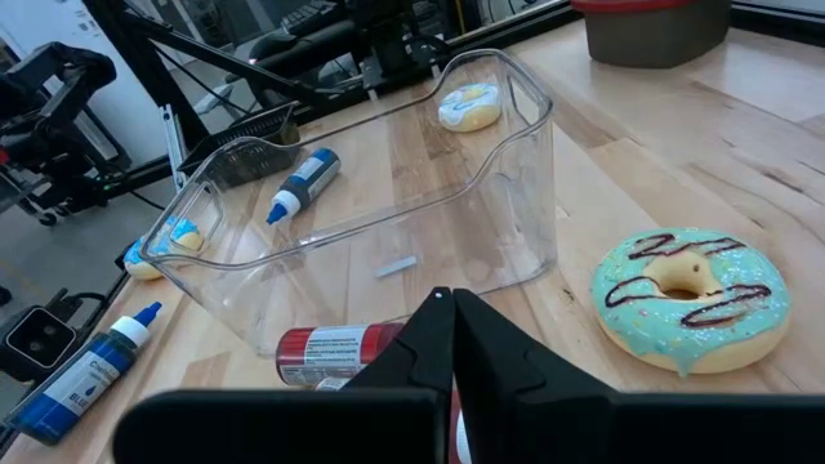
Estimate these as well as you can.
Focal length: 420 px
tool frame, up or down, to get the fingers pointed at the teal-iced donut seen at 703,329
down
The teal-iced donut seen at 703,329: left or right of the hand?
right
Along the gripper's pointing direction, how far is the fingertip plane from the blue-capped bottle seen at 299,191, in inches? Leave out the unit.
13.2
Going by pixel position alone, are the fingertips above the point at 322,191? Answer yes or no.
No.
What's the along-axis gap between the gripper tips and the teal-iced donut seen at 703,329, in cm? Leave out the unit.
6.0
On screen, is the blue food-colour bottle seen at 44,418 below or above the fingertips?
Below.
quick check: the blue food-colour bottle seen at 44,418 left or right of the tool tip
left
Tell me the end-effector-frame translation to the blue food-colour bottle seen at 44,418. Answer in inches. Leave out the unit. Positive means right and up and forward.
[-10.6, -6.6, 5.1]
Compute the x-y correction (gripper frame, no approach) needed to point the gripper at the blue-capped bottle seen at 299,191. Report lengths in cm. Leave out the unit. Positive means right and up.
[-13.3, -5.8]
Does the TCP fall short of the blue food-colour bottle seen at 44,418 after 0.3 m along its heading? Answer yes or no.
No.
